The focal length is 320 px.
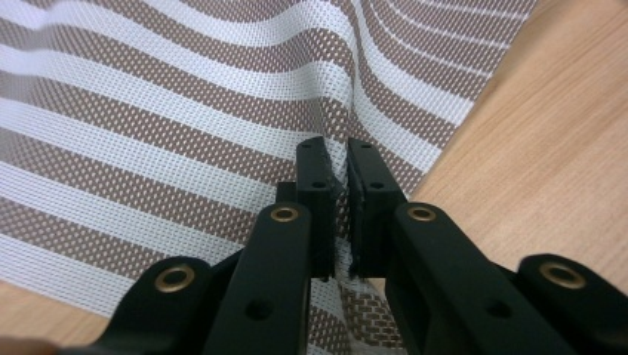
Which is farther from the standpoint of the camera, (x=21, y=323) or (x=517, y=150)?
(x=517, y=150)

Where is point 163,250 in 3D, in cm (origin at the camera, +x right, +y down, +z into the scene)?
(-4.9, 2.4, 10.4)

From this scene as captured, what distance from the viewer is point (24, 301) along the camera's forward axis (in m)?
0.101

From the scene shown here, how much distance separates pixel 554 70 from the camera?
0.444ft

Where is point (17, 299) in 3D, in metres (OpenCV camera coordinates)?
(-0.094, 0.039, 0.101)

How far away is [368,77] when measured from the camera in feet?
0.414

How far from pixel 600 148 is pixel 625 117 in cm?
1.9

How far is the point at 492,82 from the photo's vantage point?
13.0 centimetres

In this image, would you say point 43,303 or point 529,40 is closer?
point 43,303

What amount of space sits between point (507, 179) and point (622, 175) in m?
0.044

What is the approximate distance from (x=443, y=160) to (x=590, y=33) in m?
0.096

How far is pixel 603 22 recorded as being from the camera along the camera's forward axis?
0.142 meters

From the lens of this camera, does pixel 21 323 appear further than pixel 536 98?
No

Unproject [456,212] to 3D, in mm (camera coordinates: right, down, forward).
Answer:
(53, 13, 117)

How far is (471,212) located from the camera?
0.117 m

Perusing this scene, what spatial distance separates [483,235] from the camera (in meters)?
0.114

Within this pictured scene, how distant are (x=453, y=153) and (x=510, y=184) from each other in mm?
24

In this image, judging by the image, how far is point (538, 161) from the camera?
0.123 metres

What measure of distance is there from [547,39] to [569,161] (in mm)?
58

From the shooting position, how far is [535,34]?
141 mm

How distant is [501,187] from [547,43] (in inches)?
2.88
